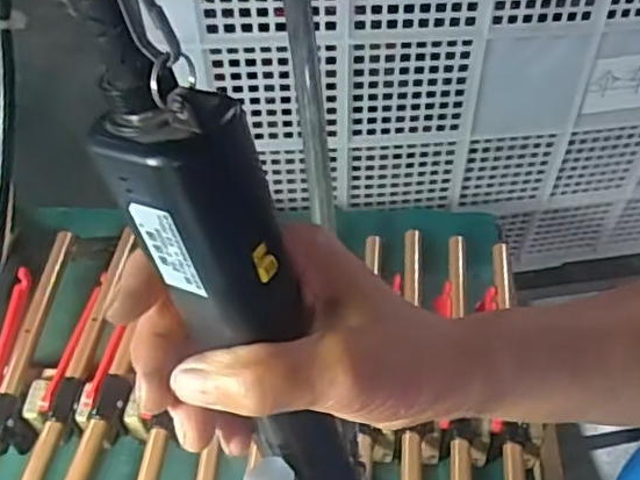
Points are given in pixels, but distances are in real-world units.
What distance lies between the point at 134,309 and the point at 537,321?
17.0cm

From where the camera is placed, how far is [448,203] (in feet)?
3.250

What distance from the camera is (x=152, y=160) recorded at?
0.600ft

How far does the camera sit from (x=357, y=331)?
0.786 feet

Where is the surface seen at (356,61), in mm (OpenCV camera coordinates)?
(44, -205, 813)

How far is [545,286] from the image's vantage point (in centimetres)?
110.7

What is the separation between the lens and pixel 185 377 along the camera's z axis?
9.04 inches

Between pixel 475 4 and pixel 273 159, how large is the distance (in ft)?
1.247

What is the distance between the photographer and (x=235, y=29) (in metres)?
0.769

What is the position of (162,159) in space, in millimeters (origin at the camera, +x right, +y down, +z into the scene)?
(-39, -20, 182)

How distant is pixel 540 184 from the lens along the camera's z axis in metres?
0.989

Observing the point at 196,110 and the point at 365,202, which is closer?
the point at 196,110

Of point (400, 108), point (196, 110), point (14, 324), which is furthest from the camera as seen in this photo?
point (400, 108)

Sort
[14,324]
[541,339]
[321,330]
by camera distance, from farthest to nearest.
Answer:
[14,324], [541,339], [321,330]

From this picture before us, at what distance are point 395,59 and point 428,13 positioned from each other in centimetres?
6.8

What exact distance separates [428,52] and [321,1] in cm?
13.9

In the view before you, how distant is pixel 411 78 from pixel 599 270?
1.764ft

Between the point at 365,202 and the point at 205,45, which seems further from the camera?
the point at 365,202

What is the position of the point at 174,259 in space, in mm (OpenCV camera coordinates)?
(-42, 6, 208)

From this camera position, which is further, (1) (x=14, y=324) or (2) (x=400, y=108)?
(2) (x=400, y=108)

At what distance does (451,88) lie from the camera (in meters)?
0.849

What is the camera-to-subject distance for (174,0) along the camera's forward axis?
0.741 metres

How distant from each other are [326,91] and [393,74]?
0.081m
